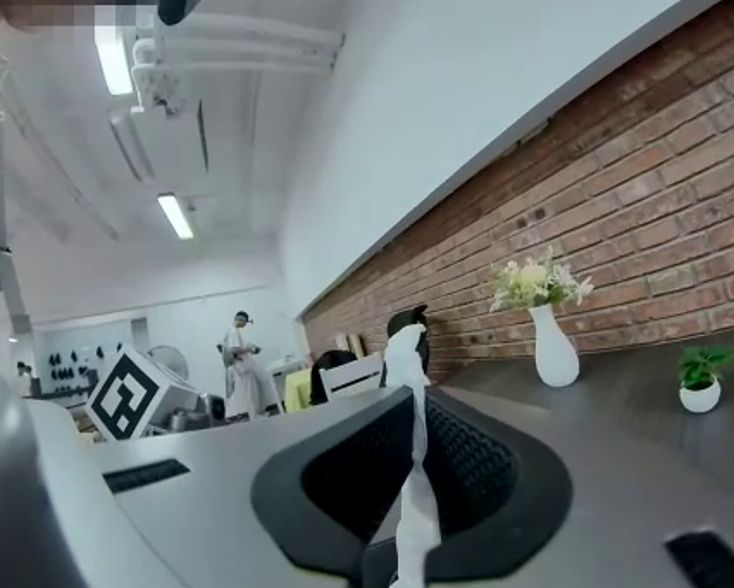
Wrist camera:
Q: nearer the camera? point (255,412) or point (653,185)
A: point (653,185)
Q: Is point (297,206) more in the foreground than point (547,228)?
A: no
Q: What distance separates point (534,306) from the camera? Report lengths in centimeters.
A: roughly 53.8 centimeters
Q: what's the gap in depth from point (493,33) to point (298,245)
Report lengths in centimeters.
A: roughly 265.3 centimeters
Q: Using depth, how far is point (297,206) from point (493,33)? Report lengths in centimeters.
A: roughly 270.2 centimeters
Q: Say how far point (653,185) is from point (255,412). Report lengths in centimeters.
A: roughly 438.6 centimeters
